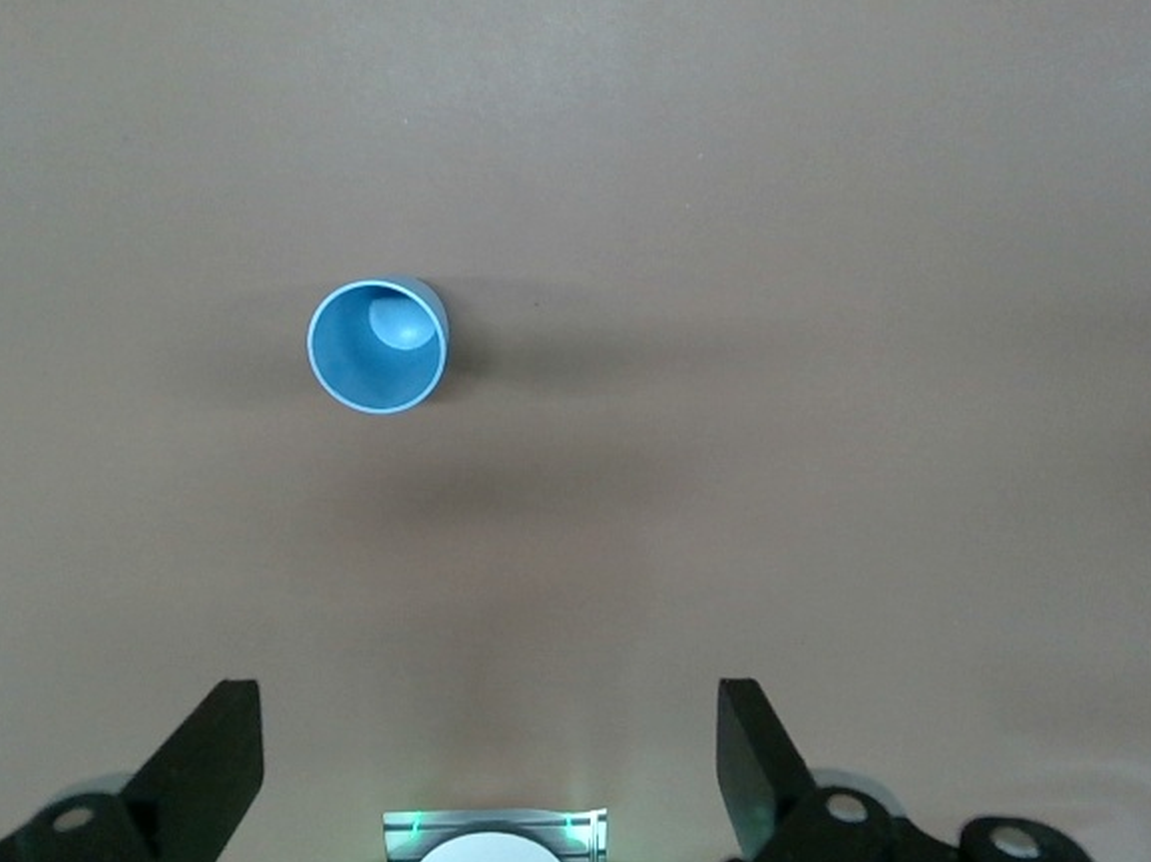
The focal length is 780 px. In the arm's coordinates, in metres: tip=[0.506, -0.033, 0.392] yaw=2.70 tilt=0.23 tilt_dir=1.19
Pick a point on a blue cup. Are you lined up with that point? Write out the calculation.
Blue cup: at (378, 334)
Spot straight below the gripper: (517, 313)
Offset right in the picture ≈ -0.097 m
Offset up in the picture ≈ -0.012 m
Picture right, in the arm's axes = (cos(yaw), sin(yaw)) = (cos(2.70), sin(2.70)) = (-0.904, 0.427)
Picture up, in the arm's axes = (-sin(yaw), cos(yaw)) = (-0.427, -0.904)
Move = offset right * picture right + offset up * picture up = -0.097 * (-0.904, 0.427) + (-0.012) * (-0.427, -0.904) = (0.093, -0.031) m
New position = tip + move = (0.506, -0.033) + (0.093, -0.031) = (0.599, -0.064) m
Distance to move = sqrt(0.093^2 + (-0.031)^2) = 0.098 m
Lined up (within 0.02 m)? 0.098 >= 0.02, so no
